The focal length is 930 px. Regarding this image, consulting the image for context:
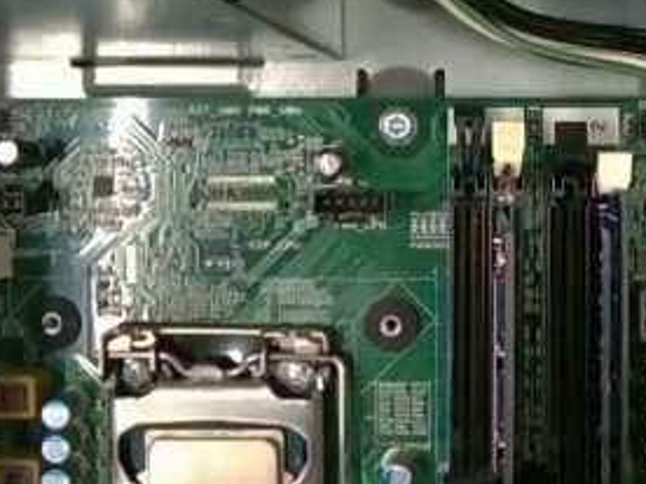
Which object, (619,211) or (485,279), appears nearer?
(619,211)

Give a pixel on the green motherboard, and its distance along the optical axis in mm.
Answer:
[246, 253], 208 mm

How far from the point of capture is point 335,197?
0.193 m

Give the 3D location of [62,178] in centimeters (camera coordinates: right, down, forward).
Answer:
(-5.7, -1.4, 21.3)

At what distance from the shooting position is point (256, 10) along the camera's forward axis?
132mm

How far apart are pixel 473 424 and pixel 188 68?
9.9 centimetres

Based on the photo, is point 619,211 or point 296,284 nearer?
point 619,211

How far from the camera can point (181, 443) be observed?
0.684 ft

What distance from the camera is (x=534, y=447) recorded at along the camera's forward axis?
19.5cm

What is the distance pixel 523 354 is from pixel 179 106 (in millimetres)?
91

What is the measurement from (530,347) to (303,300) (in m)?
0.050

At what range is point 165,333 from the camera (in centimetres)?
21.0

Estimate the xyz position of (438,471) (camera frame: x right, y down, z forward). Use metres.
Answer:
(0.025, 0.049, 0.206)

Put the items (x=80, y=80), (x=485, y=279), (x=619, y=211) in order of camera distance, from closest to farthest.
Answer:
(x=619, y=211) → (x=485, y=279) → (x=80, y=80)

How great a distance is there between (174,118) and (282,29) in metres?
0.064

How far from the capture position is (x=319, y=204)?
0.195 m

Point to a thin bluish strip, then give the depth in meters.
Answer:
[499, 349], 0.186 meters

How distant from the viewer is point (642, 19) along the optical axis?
0.195 m

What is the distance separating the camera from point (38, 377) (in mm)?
213
